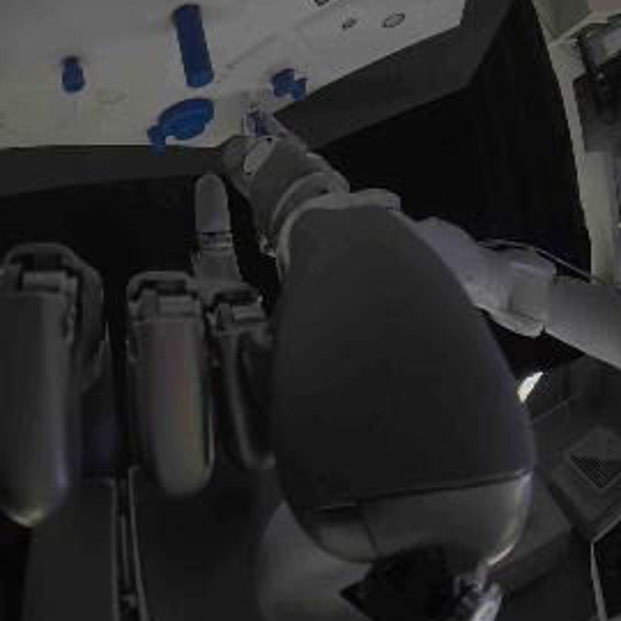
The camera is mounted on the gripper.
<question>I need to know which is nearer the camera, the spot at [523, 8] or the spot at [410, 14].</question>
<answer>the spot at [410, 14]</answer>
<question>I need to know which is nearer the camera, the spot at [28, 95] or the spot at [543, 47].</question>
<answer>the spot at [28, 95]</answer>
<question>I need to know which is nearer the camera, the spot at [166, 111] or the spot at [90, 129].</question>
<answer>the spot at [90, 129]</answer>
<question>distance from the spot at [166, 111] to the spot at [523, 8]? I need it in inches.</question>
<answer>62.8 inches</answer>
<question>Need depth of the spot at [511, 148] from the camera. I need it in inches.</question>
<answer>46.1 inches</answer>
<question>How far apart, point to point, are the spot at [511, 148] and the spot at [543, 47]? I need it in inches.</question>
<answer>16.9 inches</answer>
